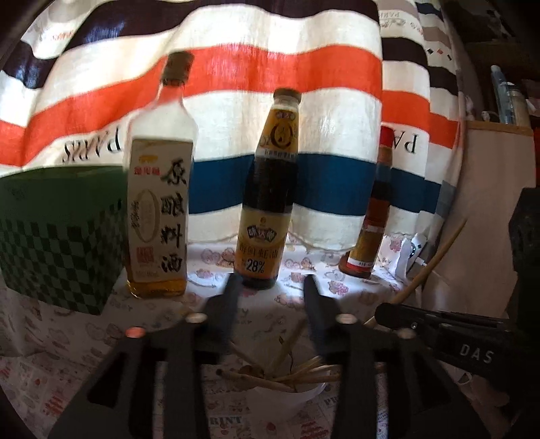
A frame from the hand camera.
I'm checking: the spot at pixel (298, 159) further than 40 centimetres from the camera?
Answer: no
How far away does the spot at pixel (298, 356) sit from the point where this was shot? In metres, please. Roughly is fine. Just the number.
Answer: 0.22
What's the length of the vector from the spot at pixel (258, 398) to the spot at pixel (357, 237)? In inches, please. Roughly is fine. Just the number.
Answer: 9
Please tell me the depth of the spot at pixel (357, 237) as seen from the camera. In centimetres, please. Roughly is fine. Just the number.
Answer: 24
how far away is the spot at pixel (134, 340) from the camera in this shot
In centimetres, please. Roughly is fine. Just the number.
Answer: 6
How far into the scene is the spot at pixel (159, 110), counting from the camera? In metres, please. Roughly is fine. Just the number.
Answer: 0.15
